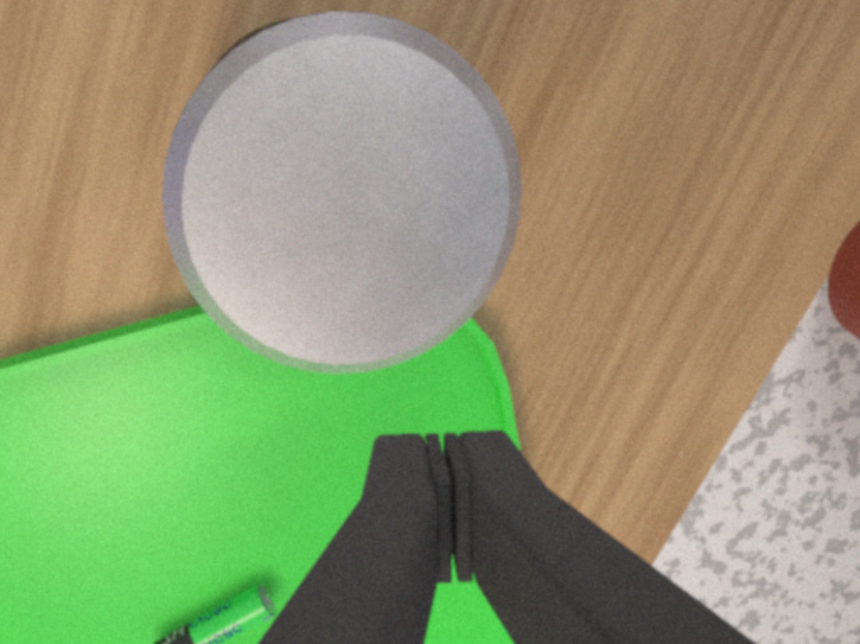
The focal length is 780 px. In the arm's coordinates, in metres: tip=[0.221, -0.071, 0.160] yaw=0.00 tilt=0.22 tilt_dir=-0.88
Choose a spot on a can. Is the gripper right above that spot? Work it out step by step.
Can: at (341, 191)
Spot straight below the gripper: (343, 252)
Offset right in the picture: about -0.011 m
Offset up in the picture: about 0.043 m
Picture right, in the arm's axes = (cos(yaw), sin(yaw)) = (cos(0.00), sin(0.00)) = (1.000, 0.000)
Picture up, in the arm's axes = (-sin(yaw), cos(yaw)) = (0.000, 1.000)
Move = offset right * picture right + offset up * picture up = -0.011 * (1.000, 0.000) + 0.043 * (0.000, 1.000) = (-0.011, 0.043) m
Goal = tip + move = (0.221, -0.071) + (-0.011, 0.043) = (0.210, -0.028) m
Distance to move = sqrt((-0.011)^2 + 0.043^2) = 0.044 m
Lined up (within 0.02 m)? 0.044 >= 0.02, so no
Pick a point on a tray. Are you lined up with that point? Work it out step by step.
Tray: at (90, 543)
Spot straight below the gripper: (343, 252)
Offset right in the picture: about -0.104 m
Offset up in the picture: about -0.106 m
Picture right, in the arm's axes = (cos(yaw), sin(yaw)) = (cos(0.00), sin(0.00)) = (1.000, 0.000)
Picture up, in the arm's axes = (-sin(yaw), cos(yaw)) = (0.000, 1.000)
Move = offset right * picture right + offset up * picture up = -0.104 * (1.000, 0.000) + (-0.106) * (0.000, 1.000) = (-0.104, -0.106) m
Goal = tip + move = (0.221, -0.071) + (-0.104, -0.106) = (0.117, -0.177) m
Distance to move = sqrt((-0.104)^2 + (-0.106)^2) = 0.148 m
Lined up (within 0.02 m)? 0.148 >= 0.02, so no
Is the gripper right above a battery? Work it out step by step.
Battery: at (215, 629)
Spot straight below the gripper: (343, 252)
Offset right in the picture: about -0.061 m
Offset up in the picture: about -0.145 m
Picture right, in the arm's axes = (cos(yaw), sin(yaw)) = (cos(0.00), sin(0.00)) = (1.000, 0.000)
Picture up, in the arm's axes = (-sin(yaw), cos(yaw)) = (0.000, 1.000)
Move = offset right * picture right + offset up * picture up = -0.061 * (1.000, 0.000) + (-0.145) * (0.000, 1.000) = (-0.061, -0.145) m
Goal = tip + move = (0.221, -0.071) + (-0.061, -0.145) = (0.160, -0.216) m
Distance to move = sqrt((-0.061)^2 + (-0.145)^2) = 0.157 m
Lined up (within 0.02 m)? 0.157 >= 0.02, so no
